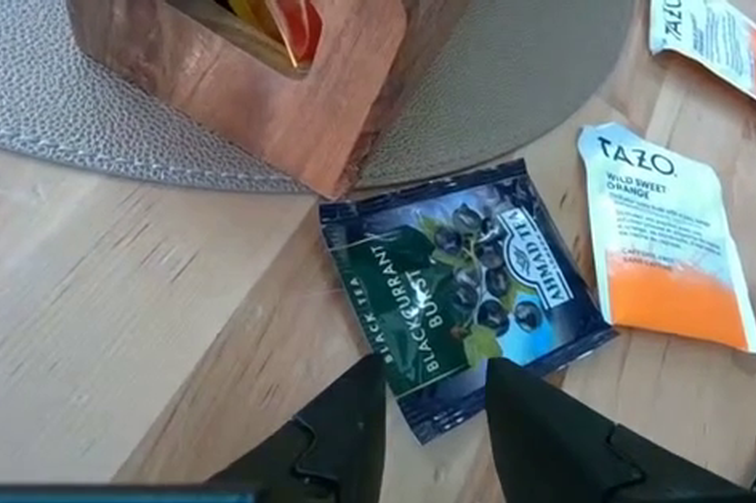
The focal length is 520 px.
If you want to line up with the wooden tray at pixel [303, 96], is it a left or a right move? left
Q: lateral offset of the blackcurrant packet at pixel [463, 295] from the end effector's fingertips. (Unit: cm) Leave out the unit. Count right as positive. 0.8
Determine the vertical component, in the gripper camera image, of the wooden tray at pixel [303, 96]'s offset from the gripper's pointing line. (Unit: cm) Leave out the unit. Use signs: + is down. -5.7
After a 4.4 cm push forward along its pointing axis, is the end effector still shy of the wooden tray at pixel [303, 96]? Yes or no? no
